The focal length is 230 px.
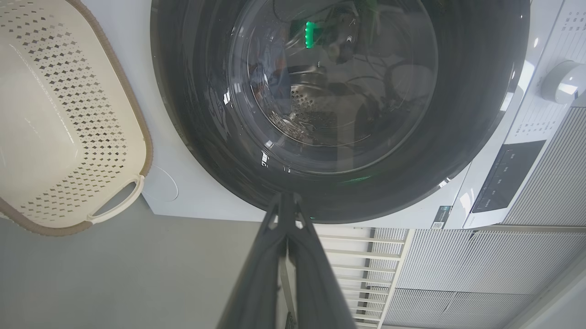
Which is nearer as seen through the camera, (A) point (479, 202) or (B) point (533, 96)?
(B) point (533, 96)

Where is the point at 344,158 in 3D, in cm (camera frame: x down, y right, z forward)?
(0.1, 8.9, 38.9)

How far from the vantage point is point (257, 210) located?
0.487 m

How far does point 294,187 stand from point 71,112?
413 mm

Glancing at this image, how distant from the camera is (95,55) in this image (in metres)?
0.322

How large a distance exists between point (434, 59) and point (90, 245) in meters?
0.653

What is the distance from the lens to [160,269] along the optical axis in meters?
0.593

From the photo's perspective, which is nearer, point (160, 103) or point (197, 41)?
point (197, 41)

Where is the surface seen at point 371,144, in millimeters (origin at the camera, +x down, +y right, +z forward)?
(-22, 127, 368)

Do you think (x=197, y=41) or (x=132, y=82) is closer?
(x=197, y=41)

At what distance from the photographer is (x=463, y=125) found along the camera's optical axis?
11.37 inches

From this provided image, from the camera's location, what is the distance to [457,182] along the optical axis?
36.7 cm

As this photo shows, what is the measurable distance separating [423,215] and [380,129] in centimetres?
20.0

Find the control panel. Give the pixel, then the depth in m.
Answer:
(503, 178), 0.360 m

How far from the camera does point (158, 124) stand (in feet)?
1.314

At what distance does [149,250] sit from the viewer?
1.843 ft

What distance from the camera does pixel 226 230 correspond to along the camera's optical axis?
0.966 m

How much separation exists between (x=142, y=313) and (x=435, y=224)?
27.50 inches
